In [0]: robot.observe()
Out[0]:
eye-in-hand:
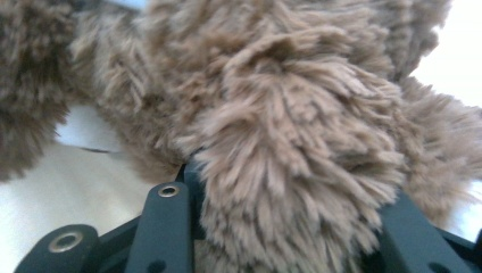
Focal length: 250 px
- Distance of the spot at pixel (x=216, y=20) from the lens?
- About 76 mm
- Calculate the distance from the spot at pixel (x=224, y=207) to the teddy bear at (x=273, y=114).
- About 27 mm
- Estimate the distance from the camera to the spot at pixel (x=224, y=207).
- About 64 mm
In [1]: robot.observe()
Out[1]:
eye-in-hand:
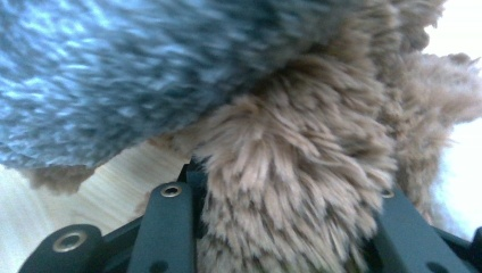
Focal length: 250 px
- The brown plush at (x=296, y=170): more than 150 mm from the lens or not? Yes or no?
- No
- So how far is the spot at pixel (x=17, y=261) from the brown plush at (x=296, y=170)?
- About 175 mm
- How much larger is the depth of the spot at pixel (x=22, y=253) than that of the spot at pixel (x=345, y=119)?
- About 76 mm
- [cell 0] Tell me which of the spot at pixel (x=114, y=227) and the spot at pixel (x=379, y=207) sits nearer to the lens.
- The spot at pixel (x=379, y=207)
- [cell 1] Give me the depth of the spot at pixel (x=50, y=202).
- About 167 mm
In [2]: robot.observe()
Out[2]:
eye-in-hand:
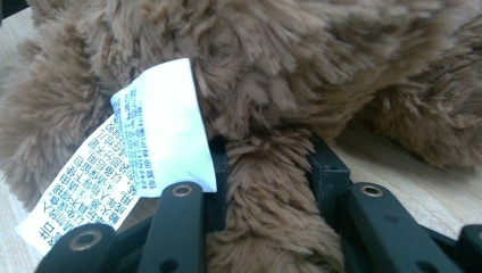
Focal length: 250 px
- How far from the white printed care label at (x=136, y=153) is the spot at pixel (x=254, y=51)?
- About 51 mm
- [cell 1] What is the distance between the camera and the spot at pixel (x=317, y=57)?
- About 71 mm
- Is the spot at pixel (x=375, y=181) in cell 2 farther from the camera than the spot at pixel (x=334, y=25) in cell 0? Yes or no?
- Yes
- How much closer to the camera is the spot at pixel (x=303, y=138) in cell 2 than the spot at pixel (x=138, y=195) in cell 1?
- 68 mm
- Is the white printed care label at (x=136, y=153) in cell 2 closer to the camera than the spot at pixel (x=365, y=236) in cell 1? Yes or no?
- No
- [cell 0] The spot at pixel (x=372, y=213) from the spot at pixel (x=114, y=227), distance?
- About 131 mm
